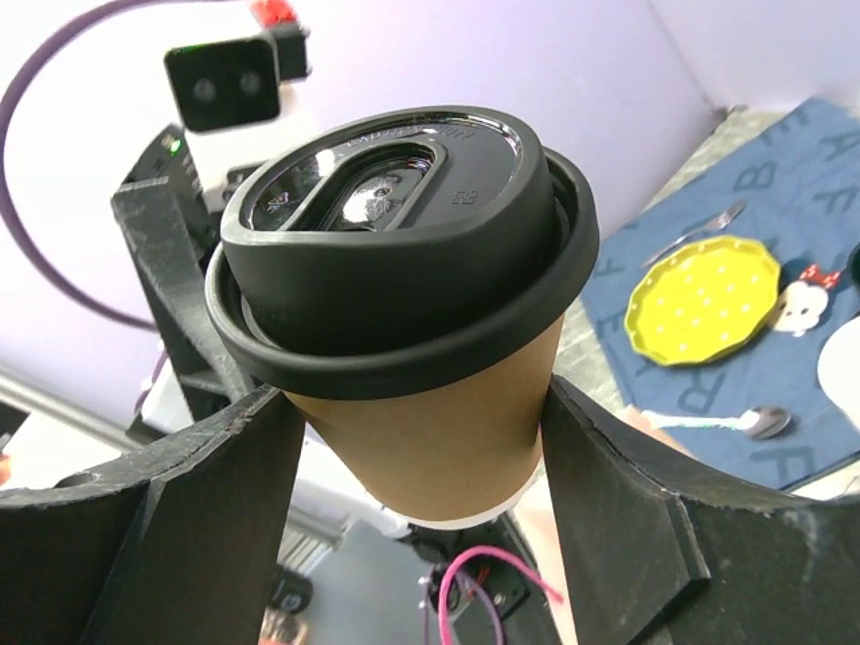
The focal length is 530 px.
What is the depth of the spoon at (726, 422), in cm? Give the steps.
Real size ≈ 14.8 cm
Edges: (651, 422), (788, 422)
Size in the image = 788 − 651 = 137 px
Distance from the camera = focal length × real size ÷ size in the image = 530 × 14.8 ÷ 137 = 57.3 cm
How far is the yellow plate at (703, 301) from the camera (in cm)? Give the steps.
Real size ≈ 19.3 cm
Edges: (634, 346), (771, 257)
Size in the image = √((771 − 634)² + (346 − 257)²) = 163 px
Distance from the camera = focal length × real size ÷ size in the image = 530 × 19.3 ÷ 163 = 62.8 cm
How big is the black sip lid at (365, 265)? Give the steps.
Real size ≈ 7.9 cm
Edges: (212, 316), (588, 191)
Size in the image = √((588 − 212)² + (316 − 191)²) = 396 px
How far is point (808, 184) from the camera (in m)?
0.664
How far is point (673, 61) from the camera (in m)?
0.864
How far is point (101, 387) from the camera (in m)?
0.756
